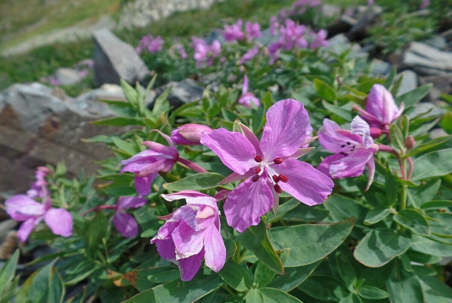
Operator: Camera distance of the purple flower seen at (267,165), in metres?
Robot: Somewhere near 0.131 m.
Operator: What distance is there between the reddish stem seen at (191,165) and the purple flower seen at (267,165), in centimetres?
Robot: 3.4 cm
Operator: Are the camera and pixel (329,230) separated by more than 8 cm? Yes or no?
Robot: Yes.
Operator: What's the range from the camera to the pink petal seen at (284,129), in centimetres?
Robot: Maybe 13.0 cm.
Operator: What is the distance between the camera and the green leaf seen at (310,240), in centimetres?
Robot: I'd estimate 15.6 cm.
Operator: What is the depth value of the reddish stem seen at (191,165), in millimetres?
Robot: Maybe 149 mm.
